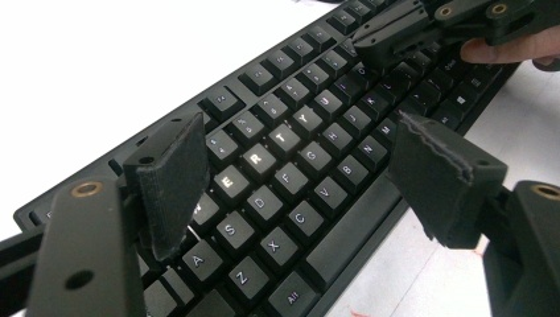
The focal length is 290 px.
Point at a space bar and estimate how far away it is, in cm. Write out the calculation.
Pixel: (329, 258)
Opposite edges: (340, 221), (364, 242)
Apparent span = sqrt((364 - 340)**2 + (242 - 221)**2) = 32 px
Physical span ~ 1.5 cm
Depth = focal length * physical span / apparent span = 290 * 1.5 / 32 = 13.6 cm
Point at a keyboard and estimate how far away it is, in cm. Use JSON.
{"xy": [301, 206], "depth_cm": 14.1}
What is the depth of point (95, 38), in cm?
19.6
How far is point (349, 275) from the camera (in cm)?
13.5
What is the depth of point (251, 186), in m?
0.144
